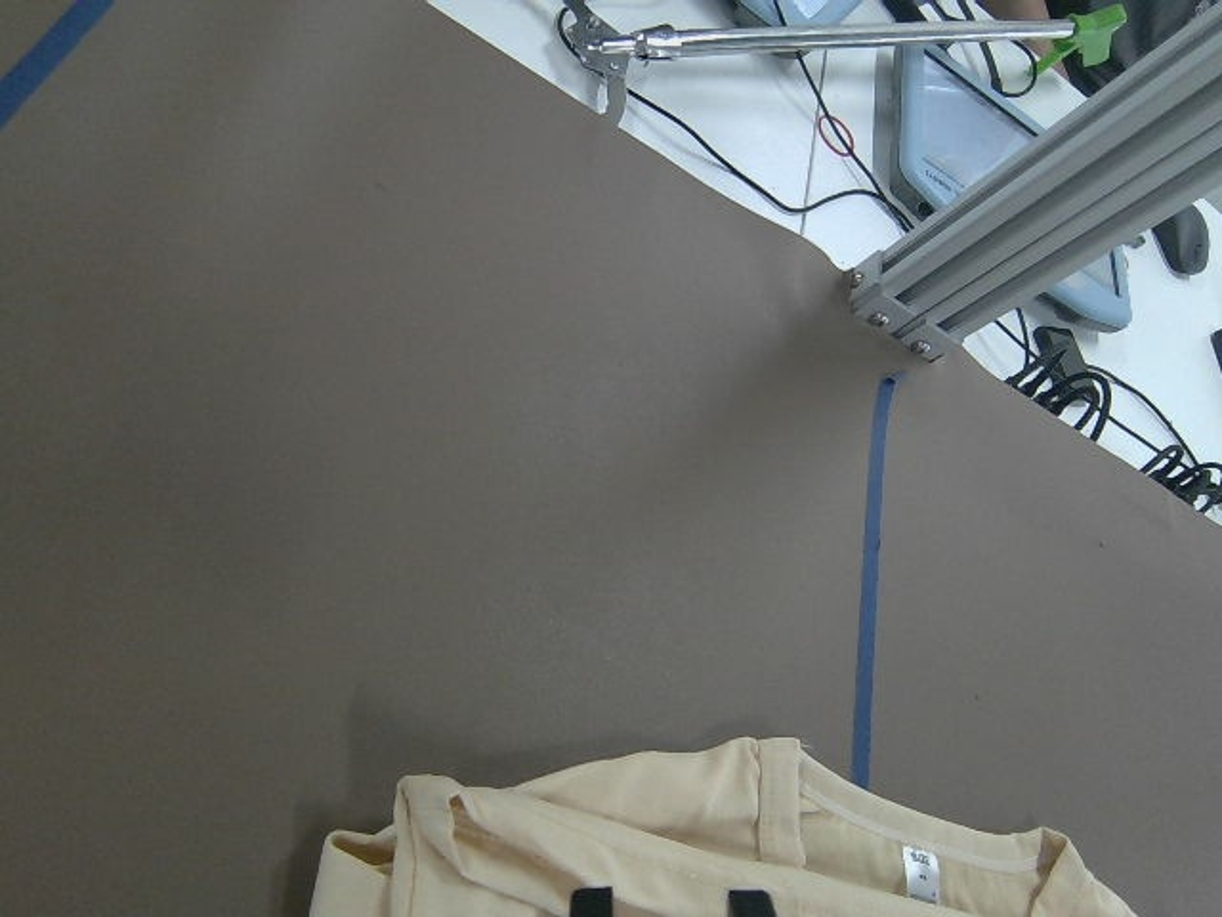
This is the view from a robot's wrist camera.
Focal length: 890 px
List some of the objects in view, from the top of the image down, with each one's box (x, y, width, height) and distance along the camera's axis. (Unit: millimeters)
green plastic clamp: [1037, 4, 90, 71]; 977 mm
aluminum profile beam: [853, 6, 369, 353]; 377 mm
metal rod: [588, 21, 487, 38]; 636 mm
gray electronic device: [874, 46, 258, 286]; 827 mm
black cable: [1002, 329, 60, 68]; 761 mm
black cable: [1035, 371, 76, 70]; 723 mm
beige shirt: [311, 739, 821, 178]; 323 mm

